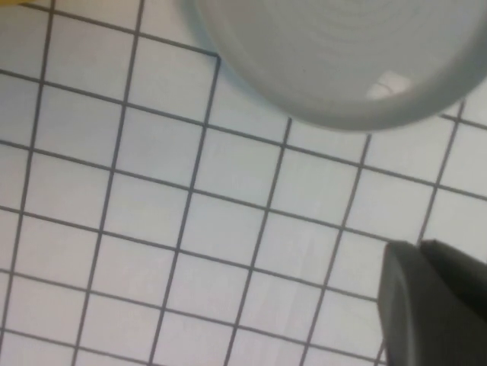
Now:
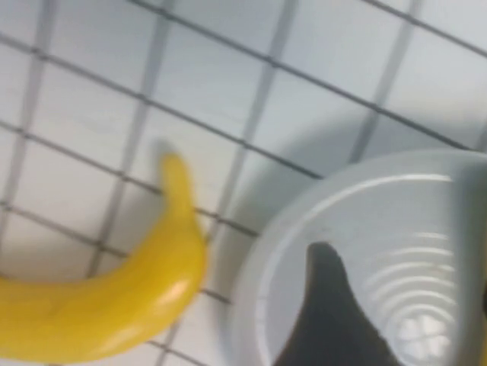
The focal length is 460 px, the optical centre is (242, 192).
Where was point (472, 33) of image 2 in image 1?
out of view
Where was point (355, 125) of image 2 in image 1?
out of view
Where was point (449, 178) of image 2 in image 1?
out of view
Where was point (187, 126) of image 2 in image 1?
out of view
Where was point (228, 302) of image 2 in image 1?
out of view
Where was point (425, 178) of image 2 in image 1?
out of view
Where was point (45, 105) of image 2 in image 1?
out of view
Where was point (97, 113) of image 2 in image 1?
out of view
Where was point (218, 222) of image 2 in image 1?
out of view
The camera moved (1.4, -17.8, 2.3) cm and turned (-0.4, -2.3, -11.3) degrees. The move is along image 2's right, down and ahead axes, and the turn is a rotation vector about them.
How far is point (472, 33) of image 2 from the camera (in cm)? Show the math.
Same point in image 1: out of view, so can't triangulate
Depth by eye ≈ 20.1 cm
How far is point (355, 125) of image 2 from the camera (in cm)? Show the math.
Same point in image 1: out of view, so can't triangulate
Depth by eye ≈ 21.1 cm
